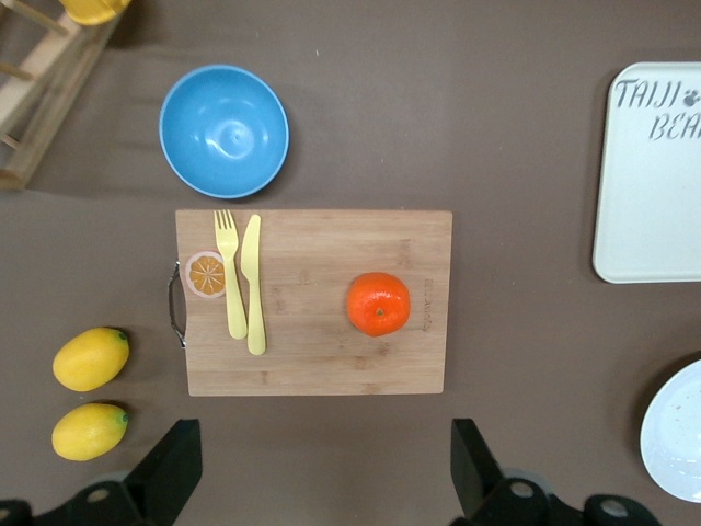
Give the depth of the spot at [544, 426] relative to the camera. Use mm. 592 millimetres.
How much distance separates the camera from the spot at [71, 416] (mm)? The depth is 512 millimetres.
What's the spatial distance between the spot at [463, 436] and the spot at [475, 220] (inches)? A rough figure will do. Around 17 inches, point to point.
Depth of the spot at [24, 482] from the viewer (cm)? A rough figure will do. Maybe 57 centimetres.
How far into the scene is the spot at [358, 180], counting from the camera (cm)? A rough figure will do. About 52 centimetres.
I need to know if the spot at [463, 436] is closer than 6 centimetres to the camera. No.
